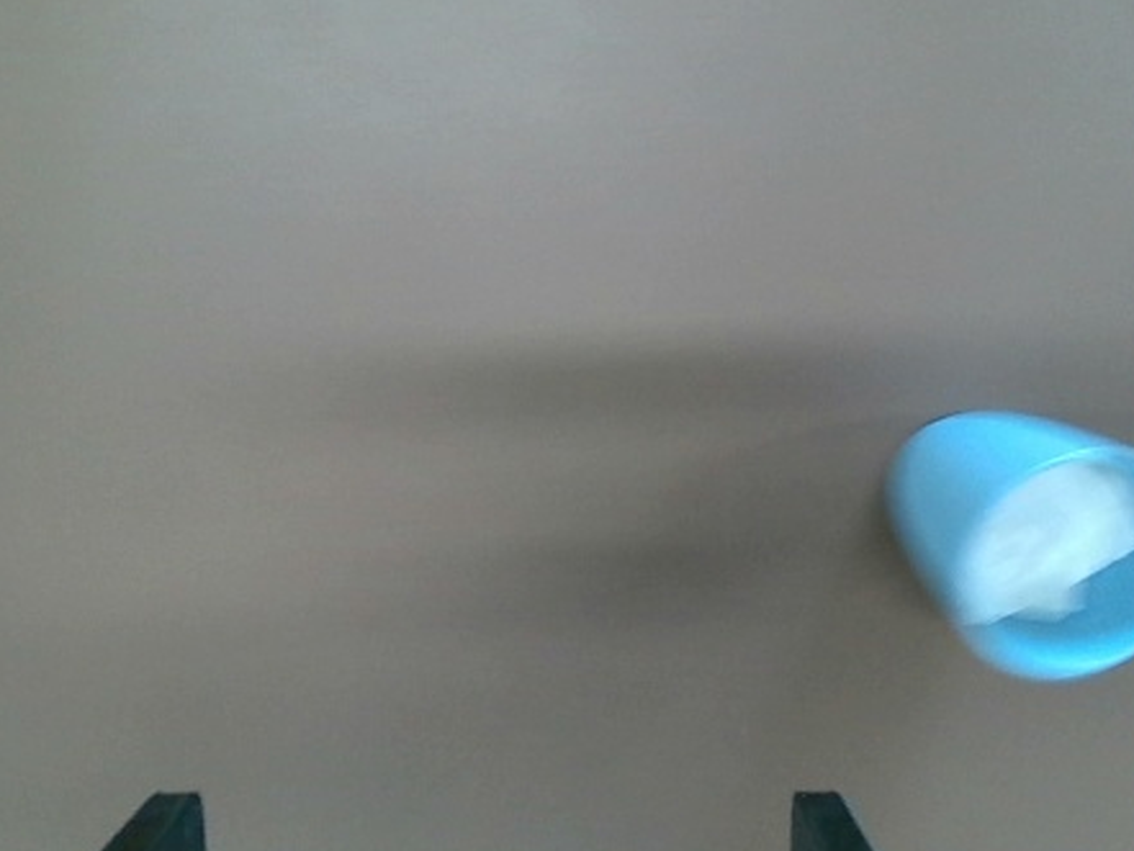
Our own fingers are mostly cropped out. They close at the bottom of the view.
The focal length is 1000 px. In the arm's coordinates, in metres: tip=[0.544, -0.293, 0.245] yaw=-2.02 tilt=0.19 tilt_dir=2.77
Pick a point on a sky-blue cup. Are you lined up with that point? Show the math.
Sky-blue cup: pixel (963, 464)
Spot straight below the gripper: (527, 414)
Error right in the picture ≈ 0.159 m
Error up in the picture ≈ -0.008 m
Picture right, in the arm's axes = (cos(yaw), sin(yaw)) = (cos(-2.02), sin(-2.02)) = (-0.434, -0.901)
Picture up, in the arm's axes = (-sin(yaw), cos(yaw)) = (0.901, -0.434)
Move = error right × picture right + error up × picture up = 0.159 × (-0.434, -0.901) + (-0.008) × (0.901, -0.434) = (-0.076, -0.140) m
Goal = tip + move = (0.544, -0.293) + (-0.076, -0.140) = (0.468, -0.433) m
Length of the move = √((-0.076)² + (-0.140)²) = 0.159 m
Lined up (within 0.02 m)? 0.159 ≥ 0.02, so no
